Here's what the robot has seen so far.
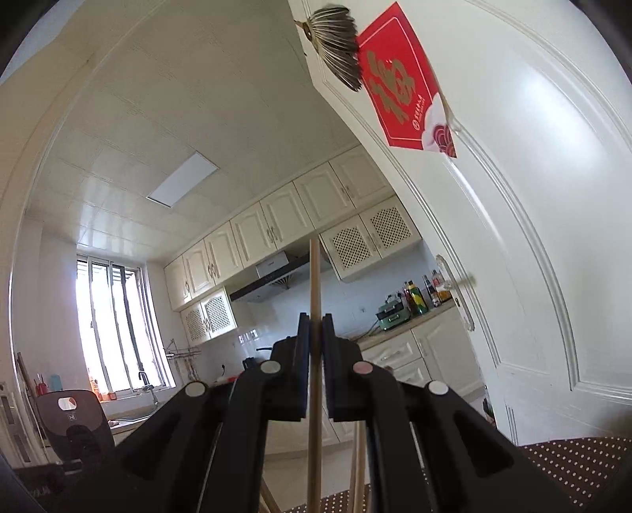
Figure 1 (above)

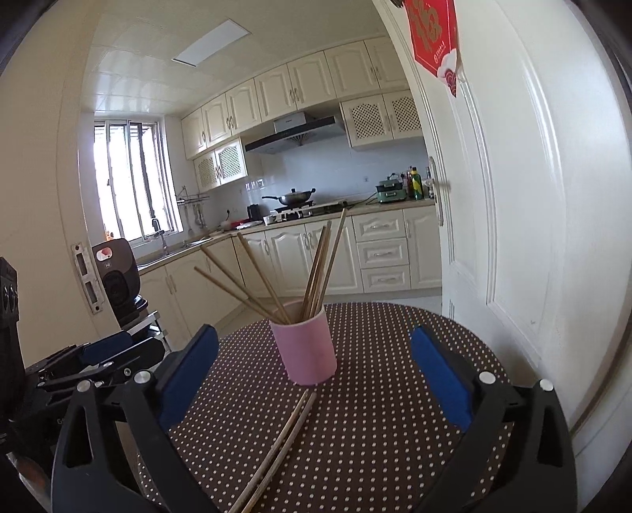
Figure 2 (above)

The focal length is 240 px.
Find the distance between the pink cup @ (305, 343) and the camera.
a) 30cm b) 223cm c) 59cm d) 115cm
a
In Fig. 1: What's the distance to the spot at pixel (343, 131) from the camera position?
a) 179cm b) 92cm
a
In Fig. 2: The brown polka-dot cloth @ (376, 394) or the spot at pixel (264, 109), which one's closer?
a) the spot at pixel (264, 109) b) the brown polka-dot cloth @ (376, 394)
b
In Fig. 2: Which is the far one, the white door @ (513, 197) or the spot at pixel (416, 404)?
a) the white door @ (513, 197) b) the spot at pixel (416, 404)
a
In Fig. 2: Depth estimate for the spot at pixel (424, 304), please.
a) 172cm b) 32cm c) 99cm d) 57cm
a
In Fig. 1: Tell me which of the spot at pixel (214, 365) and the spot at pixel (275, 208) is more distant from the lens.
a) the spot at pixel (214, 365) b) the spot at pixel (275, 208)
a
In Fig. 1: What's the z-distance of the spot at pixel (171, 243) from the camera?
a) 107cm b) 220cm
b
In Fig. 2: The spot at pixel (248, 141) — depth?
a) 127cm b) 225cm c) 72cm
b
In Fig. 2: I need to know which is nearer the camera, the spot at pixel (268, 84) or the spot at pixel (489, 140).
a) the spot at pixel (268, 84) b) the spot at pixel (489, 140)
b
